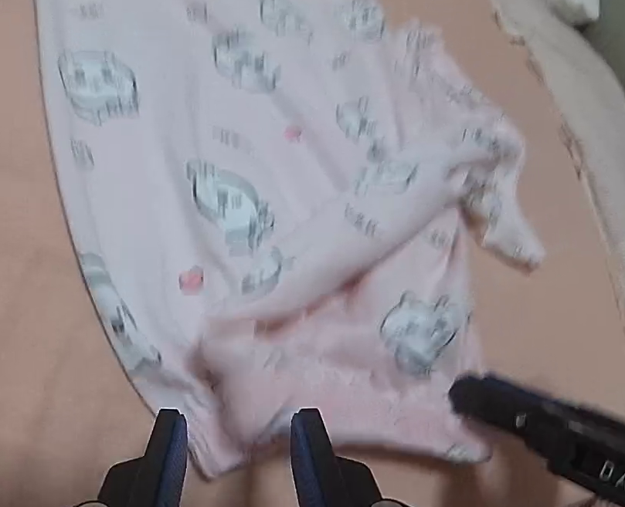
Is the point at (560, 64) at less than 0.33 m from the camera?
no

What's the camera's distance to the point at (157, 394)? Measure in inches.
roughly 5.8 in

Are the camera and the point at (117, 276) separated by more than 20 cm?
no

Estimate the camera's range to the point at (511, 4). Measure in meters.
roughly 0.823 m

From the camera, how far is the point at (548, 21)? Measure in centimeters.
roughly 90.2 cm

